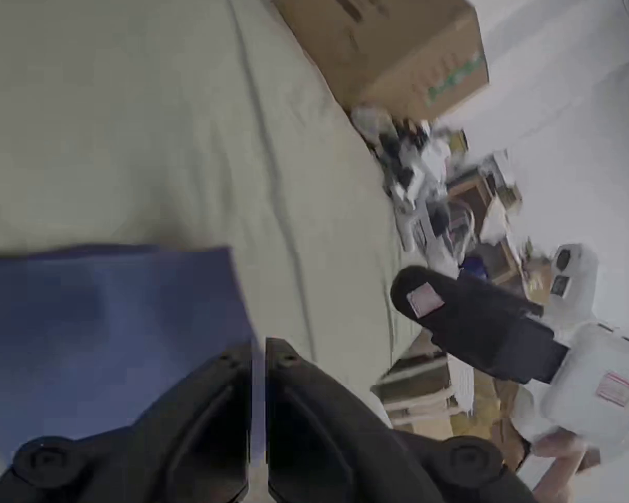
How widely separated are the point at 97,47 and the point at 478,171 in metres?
2.734

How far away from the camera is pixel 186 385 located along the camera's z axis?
0.077 m

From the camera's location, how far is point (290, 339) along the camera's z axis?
300 mm

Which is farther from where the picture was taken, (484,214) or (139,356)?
(484,214)

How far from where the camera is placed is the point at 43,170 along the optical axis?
0.154 m

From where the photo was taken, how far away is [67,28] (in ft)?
0.614

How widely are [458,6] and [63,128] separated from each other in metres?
0.888

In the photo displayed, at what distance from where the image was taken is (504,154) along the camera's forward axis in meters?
2.563

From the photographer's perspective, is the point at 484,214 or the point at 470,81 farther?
the point at 484,214

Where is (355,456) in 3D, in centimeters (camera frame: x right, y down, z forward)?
(1.1, 4.5, 5.6)

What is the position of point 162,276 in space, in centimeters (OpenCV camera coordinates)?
(-11.6, 2.1, 20.8)

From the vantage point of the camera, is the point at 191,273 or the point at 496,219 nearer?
the point at 191,273

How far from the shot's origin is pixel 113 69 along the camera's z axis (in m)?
0.231

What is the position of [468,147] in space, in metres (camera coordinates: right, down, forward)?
(1.599, -0.985, 2.645)

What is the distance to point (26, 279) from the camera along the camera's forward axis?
12.4 centimetres

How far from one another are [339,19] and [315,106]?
1.366 ft

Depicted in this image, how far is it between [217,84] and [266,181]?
0.557 feet

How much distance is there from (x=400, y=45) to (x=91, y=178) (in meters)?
0.807

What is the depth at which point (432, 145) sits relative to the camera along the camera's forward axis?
0.788 metres

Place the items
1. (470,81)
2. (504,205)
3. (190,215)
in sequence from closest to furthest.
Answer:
(190,215) < (470,81) < (504,205)

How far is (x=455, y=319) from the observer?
0.578ft

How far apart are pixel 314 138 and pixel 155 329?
45.9 cm

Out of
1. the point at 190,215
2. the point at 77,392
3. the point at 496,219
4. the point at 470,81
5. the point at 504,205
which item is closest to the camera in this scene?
the point at 77,392
